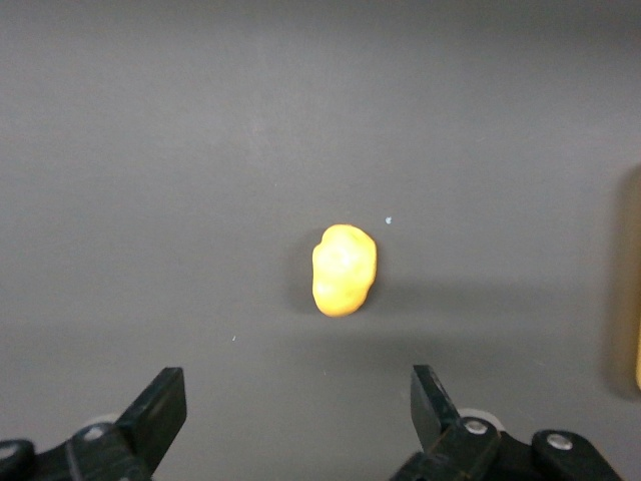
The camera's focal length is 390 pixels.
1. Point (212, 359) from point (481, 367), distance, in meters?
0.303 meters
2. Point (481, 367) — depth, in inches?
17.0 inches
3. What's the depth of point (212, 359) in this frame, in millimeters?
442 millimeters
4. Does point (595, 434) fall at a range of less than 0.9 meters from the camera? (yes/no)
yes
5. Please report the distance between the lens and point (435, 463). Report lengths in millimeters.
84 millimeters
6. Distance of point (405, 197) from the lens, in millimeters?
414 millimeters
